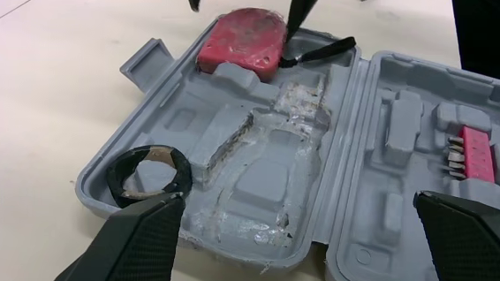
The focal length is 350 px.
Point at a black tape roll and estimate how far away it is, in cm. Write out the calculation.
Position in the image: (125, 165)
Opposite edges: (107, 181), (189, 166)
Size in the image = √((189 − 107)² + (181 − 166)²) = 83 px
Actual size ≈ 4.2 cm
Depth = focal length × actual size / size in the image = 350 × 4.2 / 83 = 17.7 cm
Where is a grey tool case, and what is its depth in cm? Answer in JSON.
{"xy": [319, 155], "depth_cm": 20.2}
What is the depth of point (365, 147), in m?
0.205
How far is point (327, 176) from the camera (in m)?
0.189
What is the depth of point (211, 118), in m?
0.223
